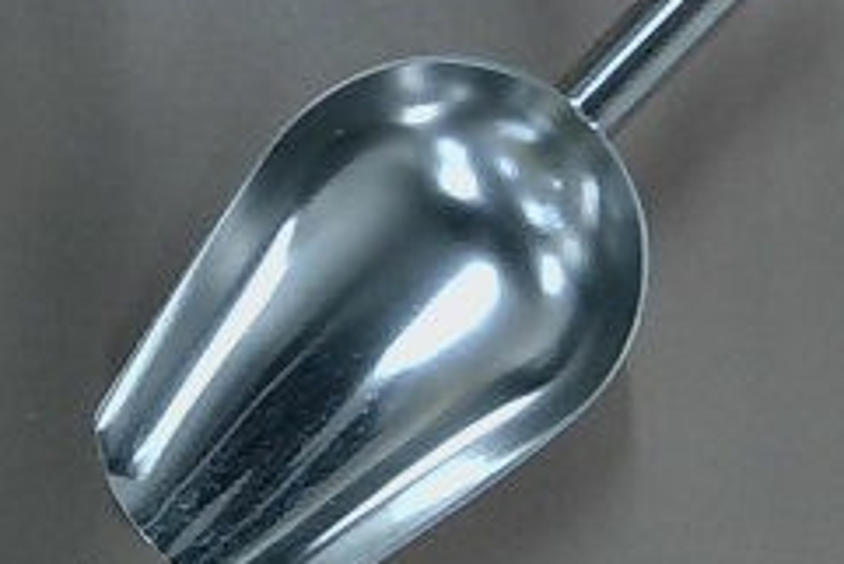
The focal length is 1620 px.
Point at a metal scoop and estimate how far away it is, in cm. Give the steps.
Position in the image: (411, 299)
Endpoints: (397, 64), (639, 307)
Apparent size = √((639 - 397)² + (307 - 64)²) = 343 px
True size ≈ 8.0 cm
Distance = focal length × true size / apparent size = 1620 × 8.0 / 343 = 37.8 cm
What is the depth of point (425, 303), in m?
0.392
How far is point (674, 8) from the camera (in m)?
0.376
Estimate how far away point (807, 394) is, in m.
0.406
